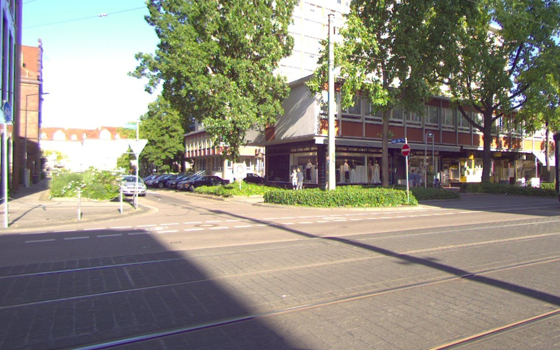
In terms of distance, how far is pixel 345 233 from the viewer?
10548mm

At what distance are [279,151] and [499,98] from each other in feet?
59.5

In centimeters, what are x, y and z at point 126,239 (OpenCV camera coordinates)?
(-397, 159, 1050)

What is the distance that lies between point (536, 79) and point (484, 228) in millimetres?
23646

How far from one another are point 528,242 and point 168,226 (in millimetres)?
10000

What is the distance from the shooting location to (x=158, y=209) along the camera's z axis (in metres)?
18.3

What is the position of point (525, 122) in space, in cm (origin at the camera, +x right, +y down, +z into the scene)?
(2331, -475, 3511)

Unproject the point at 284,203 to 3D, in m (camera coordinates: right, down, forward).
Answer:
(0.27, 1.42, 20.24)

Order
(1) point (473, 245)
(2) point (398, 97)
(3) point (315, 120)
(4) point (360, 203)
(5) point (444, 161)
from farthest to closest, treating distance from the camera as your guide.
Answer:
(5) point (444, 161), (3) point (315, 120), (2) point (398, 97), (4) point (360, 203), (1) point (473, 245)

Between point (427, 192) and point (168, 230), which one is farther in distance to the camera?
point (427, 192)

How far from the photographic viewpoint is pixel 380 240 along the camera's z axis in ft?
29.3

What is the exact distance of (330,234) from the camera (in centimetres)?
1045

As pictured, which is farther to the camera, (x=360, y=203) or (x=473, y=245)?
(x=360, y=203)

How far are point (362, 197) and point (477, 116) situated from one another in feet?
56.1

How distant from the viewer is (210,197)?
27.3 m

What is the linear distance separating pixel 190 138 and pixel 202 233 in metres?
60.7

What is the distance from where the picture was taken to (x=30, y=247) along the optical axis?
972cm

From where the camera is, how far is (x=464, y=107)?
35.6 metres

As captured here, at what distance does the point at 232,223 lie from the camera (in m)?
13.0

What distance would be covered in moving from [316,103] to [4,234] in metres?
19.5

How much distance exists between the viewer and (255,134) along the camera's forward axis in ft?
115

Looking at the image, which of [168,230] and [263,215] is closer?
[168,230]

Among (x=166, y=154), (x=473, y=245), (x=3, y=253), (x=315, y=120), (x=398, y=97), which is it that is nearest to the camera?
(x=473, y=245)
